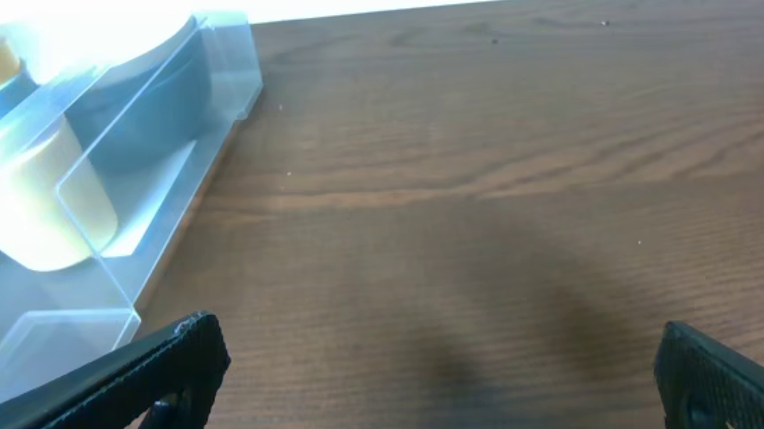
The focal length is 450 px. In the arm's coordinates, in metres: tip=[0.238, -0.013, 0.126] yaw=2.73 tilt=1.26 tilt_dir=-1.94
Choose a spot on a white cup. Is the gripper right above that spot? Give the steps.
White cup: pixel (36, 236)
Spot straight below the gripper: below the image
Error right in the image ~ -0.242 m
Error up in the image ~ 0.125 m
Image right, in the arm's axes = (cos(yaw), sin(yaw)) = (cos(2.73), sin(2.73)) = (-0.916, 0.400)
Image up, in the arm's axes = (-sin(yaw), cos(yaw)) = (-0.400, -0.916)
Move = error right * image right + error up * image up = -0.242 * (-0.916, 0.400) + 0.125 * (-0.400, -0.916) = (0.172, -0.211) m
Goal = tip + move = (0.238, -0.013) + (0.172, -0.211) = (0.410, -0.224) m
Distance to move = sqrt(0.172**2 + (-0.211)**2) = 0.272 m
Lined up (within 0.02 m)? 0.272 >= 0.02, so no
